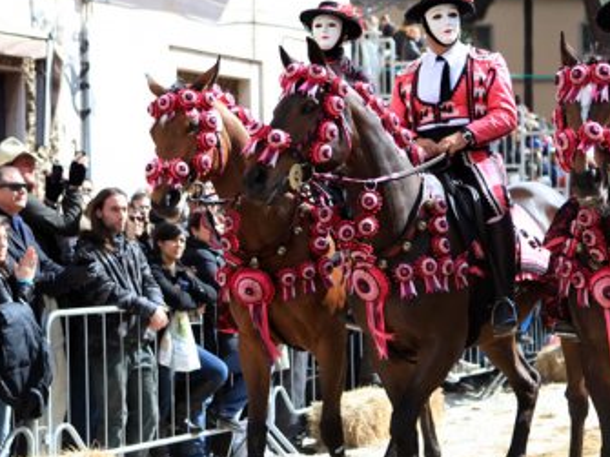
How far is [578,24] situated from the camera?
42838mm

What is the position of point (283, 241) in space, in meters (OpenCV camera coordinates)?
(-0.12, 0.07, 7.74)

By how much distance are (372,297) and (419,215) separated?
49 centimetres

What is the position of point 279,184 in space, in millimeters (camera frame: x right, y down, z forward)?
(-120, -206, 6790)

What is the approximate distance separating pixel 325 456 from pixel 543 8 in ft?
112

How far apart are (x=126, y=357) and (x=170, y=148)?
6.98 feet

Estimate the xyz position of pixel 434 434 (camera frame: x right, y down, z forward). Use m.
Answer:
(0.81, 1.29, 8.97)

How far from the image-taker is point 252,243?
25.2 ft

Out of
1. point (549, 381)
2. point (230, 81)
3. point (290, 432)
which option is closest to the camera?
point (290, 432)

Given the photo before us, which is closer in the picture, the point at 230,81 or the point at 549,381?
the point at 549,381

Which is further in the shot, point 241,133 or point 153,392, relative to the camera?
point 153,392

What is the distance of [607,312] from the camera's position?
661cm

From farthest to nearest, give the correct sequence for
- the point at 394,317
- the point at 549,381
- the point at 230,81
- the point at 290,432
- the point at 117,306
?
the point at 230,81 > the point at 549,381 > the point at 290,432 > the point at 117,306 > the point at 394,317

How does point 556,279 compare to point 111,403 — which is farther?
point 111,403

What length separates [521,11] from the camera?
145 feet

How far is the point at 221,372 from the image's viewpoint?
388 inches

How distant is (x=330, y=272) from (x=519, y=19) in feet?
123

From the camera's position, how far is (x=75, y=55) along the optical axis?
14.9m

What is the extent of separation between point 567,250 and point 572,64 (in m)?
0.88

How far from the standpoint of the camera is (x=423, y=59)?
7.97 meters

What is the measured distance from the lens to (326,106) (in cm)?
687

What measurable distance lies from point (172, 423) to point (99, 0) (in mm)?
6838

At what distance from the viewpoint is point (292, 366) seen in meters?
10.7
